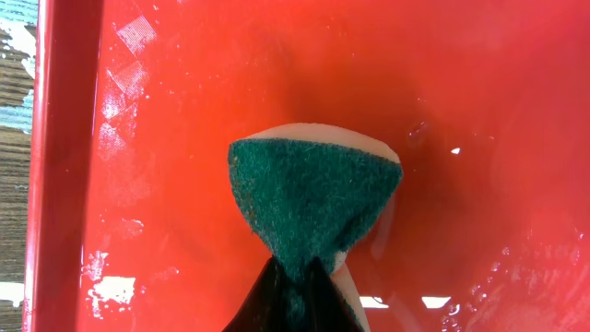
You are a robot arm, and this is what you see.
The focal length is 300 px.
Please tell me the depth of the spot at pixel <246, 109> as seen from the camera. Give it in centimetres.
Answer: 13.6
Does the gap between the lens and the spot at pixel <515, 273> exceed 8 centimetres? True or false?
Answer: True
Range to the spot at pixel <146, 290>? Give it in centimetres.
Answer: 14.1
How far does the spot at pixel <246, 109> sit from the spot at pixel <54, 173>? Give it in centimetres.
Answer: 7.9
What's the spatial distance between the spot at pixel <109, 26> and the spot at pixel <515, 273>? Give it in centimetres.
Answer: 26.5
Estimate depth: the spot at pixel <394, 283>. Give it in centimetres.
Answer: 17.4
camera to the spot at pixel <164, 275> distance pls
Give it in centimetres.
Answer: 14.2
